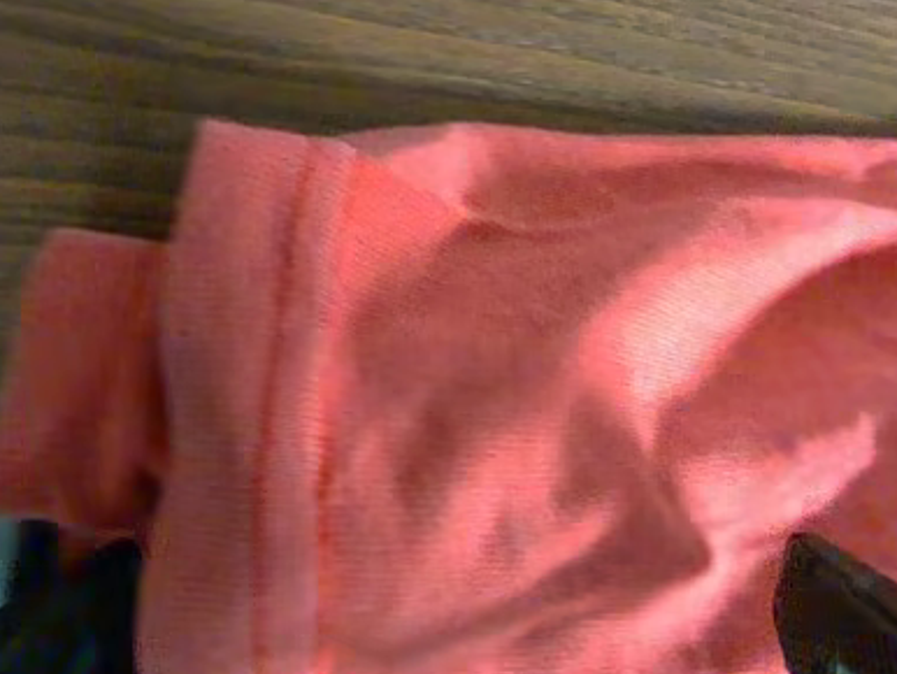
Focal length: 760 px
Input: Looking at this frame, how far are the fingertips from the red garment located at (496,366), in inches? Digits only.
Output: 1.2
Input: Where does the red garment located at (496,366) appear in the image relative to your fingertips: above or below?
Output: above
